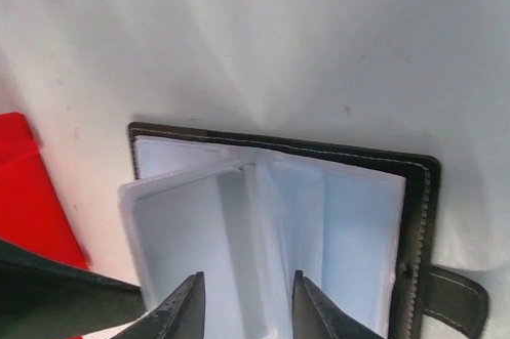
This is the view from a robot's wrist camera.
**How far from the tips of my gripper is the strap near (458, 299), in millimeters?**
77

